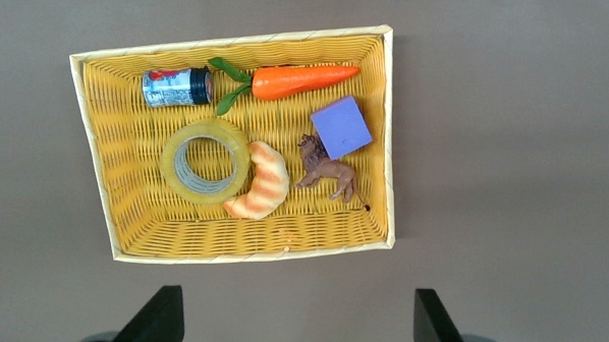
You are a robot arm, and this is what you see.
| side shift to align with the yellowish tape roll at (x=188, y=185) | 18 cm to the left |
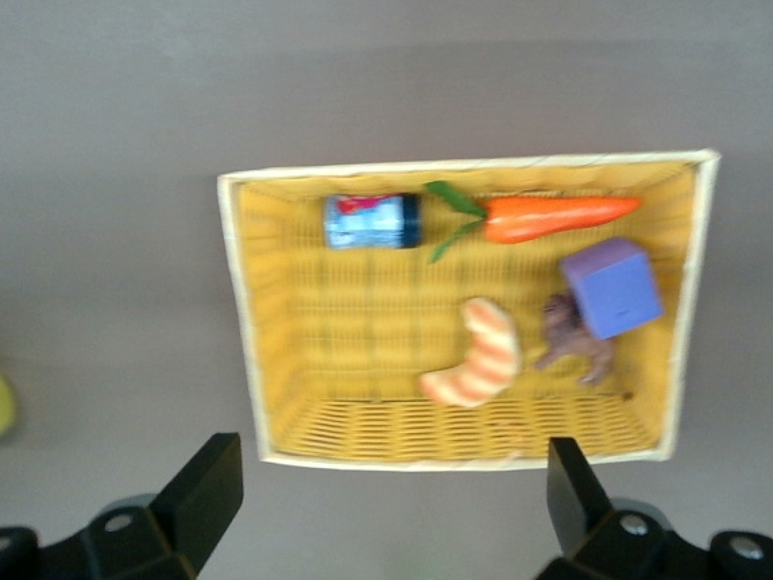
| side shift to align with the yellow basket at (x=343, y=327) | 8 cm to the left |
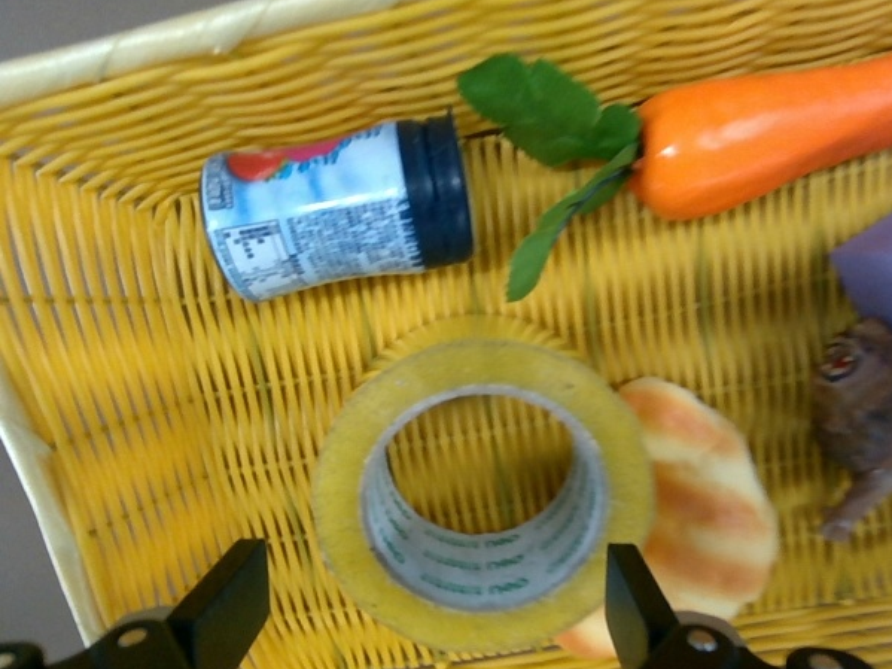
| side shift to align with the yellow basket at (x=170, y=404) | 11 cm to the left |
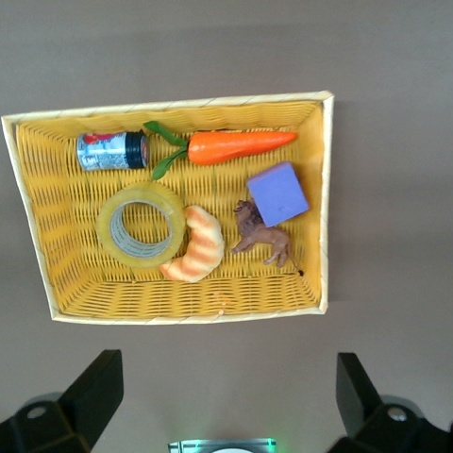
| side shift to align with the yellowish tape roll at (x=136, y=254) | 15 cm to the left |
